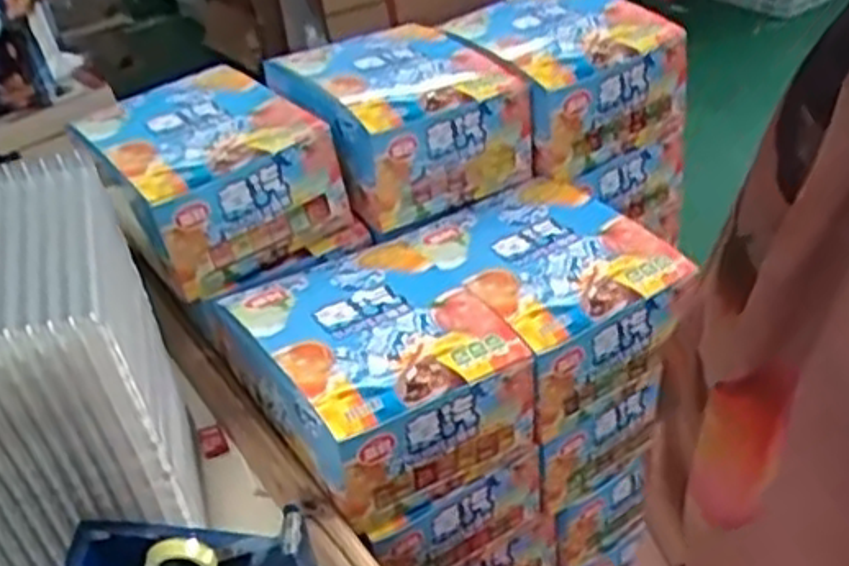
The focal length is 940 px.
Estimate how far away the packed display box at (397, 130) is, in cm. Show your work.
Edges: (266, 63), (531, 175)
Physical size ≈ 25.0 cm
Size in pixels = √((531 - 266)² + (175 - 63)²) = 288 px
Depth = focal length × physical size / size in pixels = 940 × 25.0 / 288 = 81.6 cm
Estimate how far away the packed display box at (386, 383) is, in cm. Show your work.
Edges: (307, 266), (470, 479)
Physical size ≈ 19.9 cm
Size in pixels = √((470 - 307)² + (479 - 266)²) = 268 px
Depth = focal length × physical size / size in pixels = 940 × 19.9 / 268 = 69.8 cm
